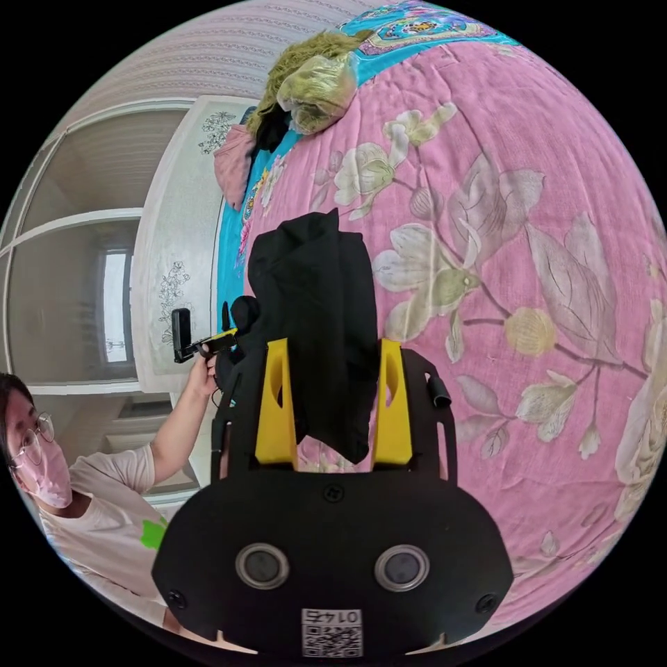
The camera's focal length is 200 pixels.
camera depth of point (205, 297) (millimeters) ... 948
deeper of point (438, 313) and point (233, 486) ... point (438, 313)
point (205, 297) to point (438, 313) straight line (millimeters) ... 1149
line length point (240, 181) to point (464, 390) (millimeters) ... 1019
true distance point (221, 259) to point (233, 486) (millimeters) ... 1160
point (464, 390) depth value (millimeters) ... 133
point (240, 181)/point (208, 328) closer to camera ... point (240, 181)
